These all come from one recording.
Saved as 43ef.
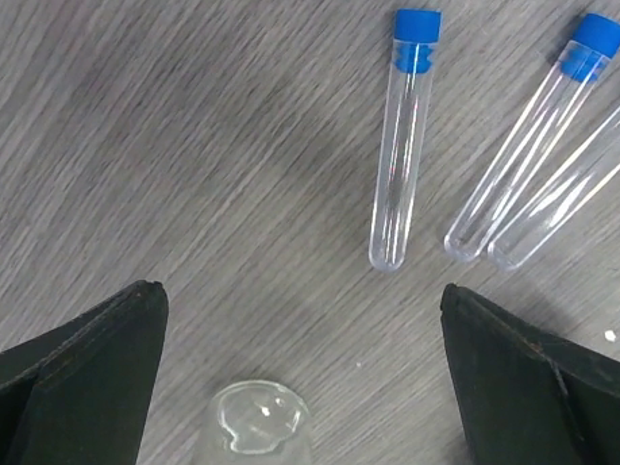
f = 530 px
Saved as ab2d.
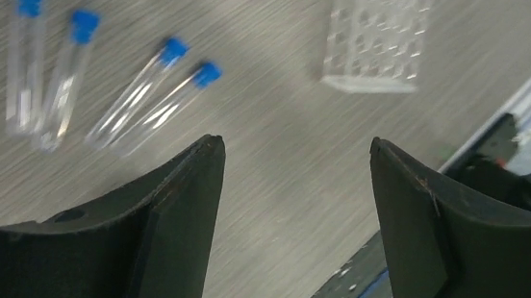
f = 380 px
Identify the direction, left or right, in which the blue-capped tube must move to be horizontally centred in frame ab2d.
right
